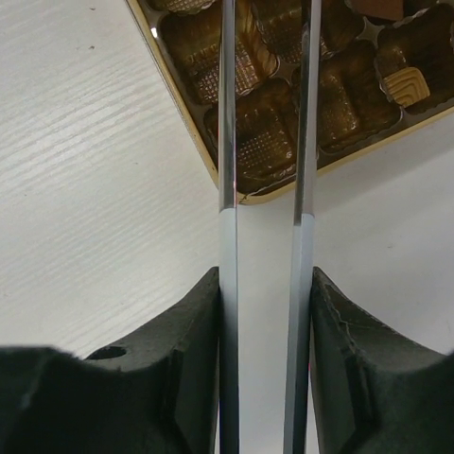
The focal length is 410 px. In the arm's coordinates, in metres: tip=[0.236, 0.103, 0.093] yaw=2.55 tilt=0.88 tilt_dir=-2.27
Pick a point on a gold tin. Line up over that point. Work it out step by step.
Gold tin: at (407, 68)
Where the gripper would land: (249, 255)
Offset right in the image ≈ 0.076 m
Offset up in the image ≈ 0.096 m
Image right, in the arm's axes = (cos(yaw), sin(yaw)) = (cos(2.55), sin(2.55)) = (-0.830, 0.558)
Image up, in the arm's axes = (-sin(yaw), cos(yaw)) = (-0.558, -0.830)
Move = offset right * image right + offset up * image up = 0.076 * (-0.830, 0.558) + 0.096 * (-0.558, -0.830) = (-0.117, -0.037) m
New position = tip + move = (0.236, 0.103) + (-0.117, -0.037) = (0.119, 0.066) m
Length of the move = sqrt((-0.117)^2 + (-0.037)^2) = 0.123 m
Already lined up (within 0.02 m)? 0.123 >= 0.02, so no
